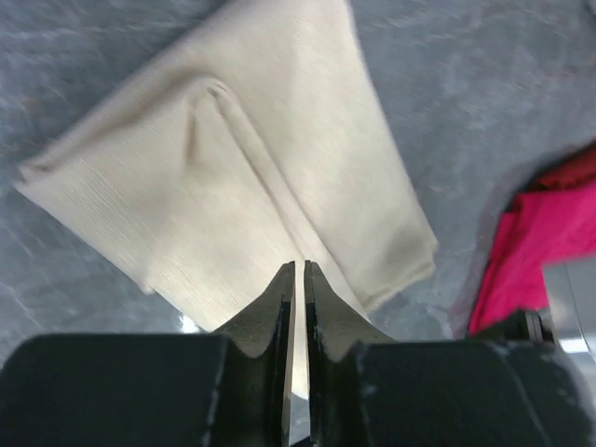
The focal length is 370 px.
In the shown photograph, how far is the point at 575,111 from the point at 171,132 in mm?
412

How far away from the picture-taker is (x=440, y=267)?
1.178 ft

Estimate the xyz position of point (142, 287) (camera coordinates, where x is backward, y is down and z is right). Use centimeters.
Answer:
(-17.7, 3.0, -7.8)

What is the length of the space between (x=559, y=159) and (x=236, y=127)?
1.275ft

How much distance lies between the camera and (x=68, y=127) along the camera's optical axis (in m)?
0.144

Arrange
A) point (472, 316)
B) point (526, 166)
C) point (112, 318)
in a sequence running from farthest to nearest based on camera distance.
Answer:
point (472, 316)
point (526, 166)
point (112, 318)

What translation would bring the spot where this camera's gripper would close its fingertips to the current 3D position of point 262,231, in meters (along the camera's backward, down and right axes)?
(-0.062, -0.015, -0.022)

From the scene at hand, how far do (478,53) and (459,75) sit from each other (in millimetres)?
21

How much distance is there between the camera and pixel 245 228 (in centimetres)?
20.3

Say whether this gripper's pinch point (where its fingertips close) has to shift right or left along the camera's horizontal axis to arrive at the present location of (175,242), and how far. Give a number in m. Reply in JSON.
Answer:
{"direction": "left", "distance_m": 0.061}

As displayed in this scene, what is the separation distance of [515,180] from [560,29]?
13.5 centimetres

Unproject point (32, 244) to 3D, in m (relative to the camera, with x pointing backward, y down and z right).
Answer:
(-0.155, 0.008, -0.117)

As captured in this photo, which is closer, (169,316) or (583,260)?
(583,260)

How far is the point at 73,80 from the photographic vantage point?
5.47 inches

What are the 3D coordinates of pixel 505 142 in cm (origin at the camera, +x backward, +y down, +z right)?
(-32.5, -7.4, 18.1)

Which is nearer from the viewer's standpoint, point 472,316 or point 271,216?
point 271,216

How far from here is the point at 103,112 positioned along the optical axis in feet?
0.480

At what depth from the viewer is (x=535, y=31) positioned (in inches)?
11.03

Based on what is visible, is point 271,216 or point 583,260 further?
point 271,216

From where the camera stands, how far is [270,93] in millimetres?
176

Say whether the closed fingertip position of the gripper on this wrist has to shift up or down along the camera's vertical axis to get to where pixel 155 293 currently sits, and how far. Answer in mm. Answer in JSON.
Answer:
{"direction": "down", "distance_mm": 19}

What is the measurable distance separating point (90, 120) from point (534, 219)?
39.2 cm

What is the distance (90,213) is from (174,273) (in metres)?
0.053

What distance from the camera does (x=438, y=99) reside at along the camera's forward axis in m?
0.254

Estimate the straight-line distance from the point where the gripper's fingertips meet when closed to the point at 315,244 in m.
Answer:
0.098

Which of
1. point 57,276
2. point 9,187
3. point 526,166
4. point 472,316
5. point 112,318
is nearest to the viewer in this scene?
point 9,187

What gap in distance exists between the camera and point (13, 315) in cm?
16.4
